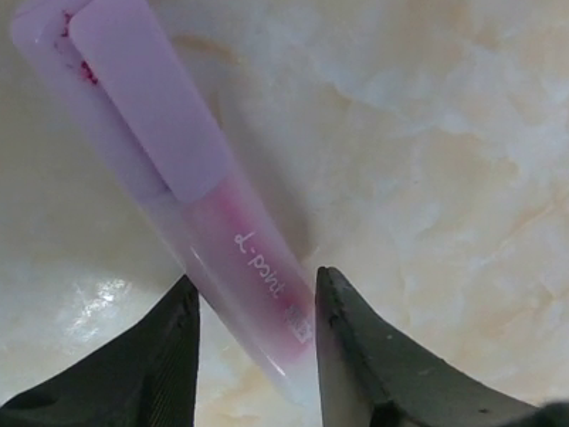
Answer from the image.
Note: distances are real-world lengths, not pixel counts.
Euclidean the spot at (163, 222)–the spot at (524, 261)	11.5 centimetres
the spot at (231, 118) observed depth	13.2 centimetres
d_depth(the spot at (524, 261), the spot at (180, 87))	7.6 centimetres
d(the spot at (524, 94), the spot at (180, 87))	9.1 centimetres
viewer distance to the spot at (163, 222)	12.6 centimetres
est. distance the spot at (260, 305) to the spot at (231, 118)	4.2 centimetres
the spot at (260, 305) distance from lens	13.9 centimetres
